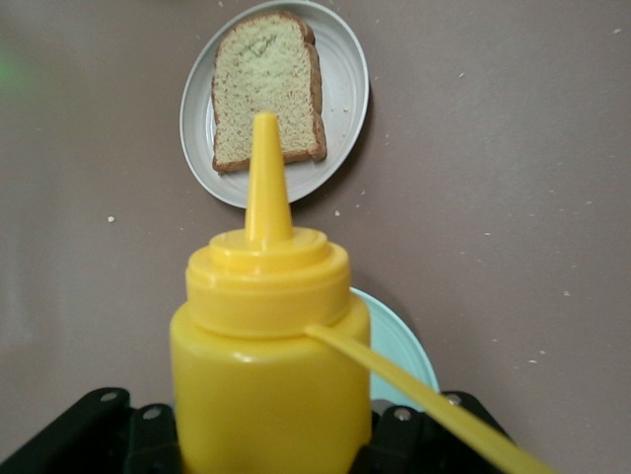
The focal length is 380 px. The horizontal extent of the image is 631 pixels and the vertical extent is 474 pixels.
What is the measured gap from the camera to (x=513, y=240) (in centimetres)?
29.1

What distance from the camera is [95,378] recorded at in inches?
17.37

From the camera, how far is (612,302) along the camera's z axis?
26.4 cm

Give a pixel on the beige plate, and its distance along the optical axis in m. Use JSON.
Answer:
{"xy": [345, 89], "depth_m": 0.348}

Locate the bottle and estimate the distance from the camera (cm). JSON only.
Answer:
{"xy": [261, 346], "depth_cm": 8.0}

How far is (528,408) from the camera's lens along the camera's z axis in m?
0.277

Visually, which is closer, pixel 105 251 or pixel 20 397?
pixel 105 251

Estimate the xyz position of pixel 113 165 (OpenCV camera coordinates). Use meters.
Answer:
(-0.248, -0.089, 0.461)

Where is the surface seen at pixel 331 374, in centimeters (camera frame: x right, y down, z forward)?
(0.3, 3.0, 8.3)

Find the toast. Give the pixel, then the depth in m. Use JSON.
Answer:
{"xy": [264, 89], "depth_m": 0.362}

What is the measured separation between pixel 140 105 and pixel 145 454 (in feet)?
1.482

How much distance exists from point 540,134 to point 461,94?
0.070 meters

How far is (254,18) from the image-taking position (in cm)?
37.0

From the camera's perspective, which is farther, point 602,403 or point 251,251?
point 602,403

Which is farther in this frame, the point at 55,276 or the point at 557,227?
the point at 55,276

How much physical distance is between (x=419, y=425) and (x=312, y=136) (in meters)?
0.275

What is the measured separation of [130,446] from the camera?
0.095m

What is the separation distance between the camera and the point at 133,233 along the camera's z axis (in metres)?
0.439

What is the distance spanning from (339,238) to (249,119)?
14.3 centimetres

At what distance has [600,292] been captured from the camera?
0.267m
